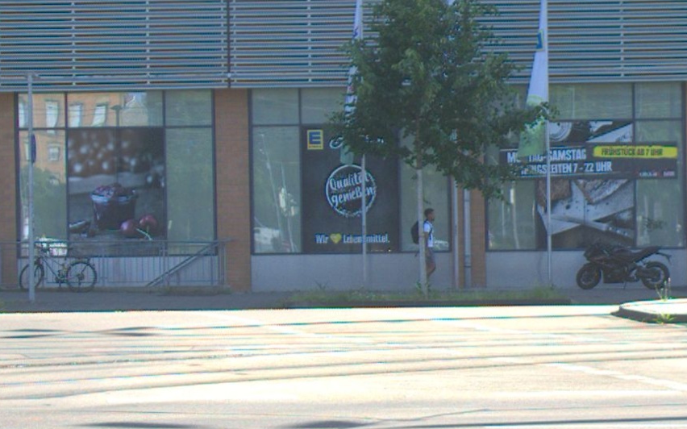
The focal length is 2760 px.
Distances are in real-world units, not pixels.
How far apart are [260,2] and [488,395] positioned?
41.9m

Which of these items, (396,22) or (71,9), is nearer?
(396,22)

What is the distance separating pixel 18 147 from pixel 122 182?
8.32ft

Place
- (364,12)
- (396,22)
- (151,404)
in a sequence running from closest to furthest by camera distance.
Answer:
(151,404), (396,22), (364,12)

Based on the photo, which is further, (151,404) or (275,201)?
(275,201)

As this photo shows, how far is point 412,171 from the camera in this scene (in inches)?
2485

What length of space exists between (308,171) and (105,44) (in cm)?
544

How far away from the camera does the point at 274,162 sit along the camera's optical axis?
63.3 meters

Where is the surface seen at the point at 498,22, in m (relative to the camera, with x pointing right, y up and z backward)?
(3.50, 4.32, -62.38)

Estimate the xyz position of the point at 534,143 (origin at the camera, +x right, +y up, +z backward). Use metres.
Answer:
(3.76, 1.39, -54.55)

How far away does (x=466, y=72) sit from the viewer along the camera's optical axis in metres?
62.4

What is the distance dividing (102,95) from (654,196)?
1282 centimetres

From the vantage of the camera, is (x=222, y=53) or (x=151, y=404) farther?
(x=222, y=53)

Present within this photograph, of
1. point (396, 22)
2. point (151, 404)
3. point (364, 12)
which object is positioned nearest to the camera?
point (151, 404)

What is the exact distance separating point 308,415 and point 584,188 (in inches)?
1732

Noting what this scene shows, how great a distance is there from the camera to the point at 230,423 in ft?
61.5

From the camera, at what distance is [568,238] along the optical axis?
207 ft

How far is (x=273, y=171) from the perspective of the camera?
63234mm

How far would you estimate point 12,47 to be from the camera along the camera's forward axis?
63001 millimetres

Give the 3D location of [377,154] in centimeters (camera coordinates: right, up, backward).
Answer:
(74, 131, -6063)

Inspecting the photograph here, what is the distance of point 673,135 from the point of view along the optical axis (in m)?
62.9

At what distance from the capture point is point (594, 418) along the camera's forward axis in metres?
19.1

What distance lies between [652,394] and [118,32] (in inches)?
1674
